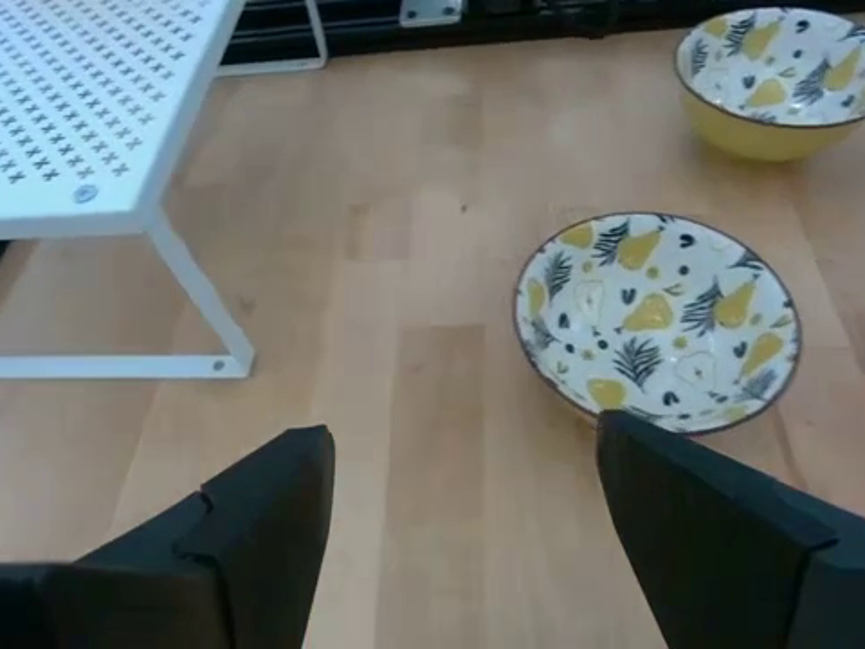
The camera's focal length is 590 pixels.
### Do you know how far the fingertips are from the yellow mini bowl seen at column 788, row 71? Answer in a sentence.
The yellow mini bowl seen at column 788, row 71 lies roughly 41 cm from the fingertips.

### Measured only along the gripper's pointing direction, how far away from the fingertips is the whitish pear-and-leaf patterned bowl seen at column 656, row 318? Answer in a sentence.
The approach depth from the fingertips to the whitish pear-and-leaf patterned bowl seen at column 656, row 318 is about 19 cm.

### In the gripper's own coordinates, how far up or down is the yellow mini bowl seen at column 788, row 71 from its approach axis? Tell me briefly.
Shift 9 cm up.

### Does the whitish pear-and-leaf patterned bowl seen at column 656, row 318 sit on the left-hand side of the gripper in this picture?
Nope

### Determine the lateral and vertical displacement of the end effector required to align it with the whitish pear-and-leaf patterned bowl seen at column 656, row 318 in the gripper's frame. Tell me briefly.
Move 12 cm right and 4 cm down.

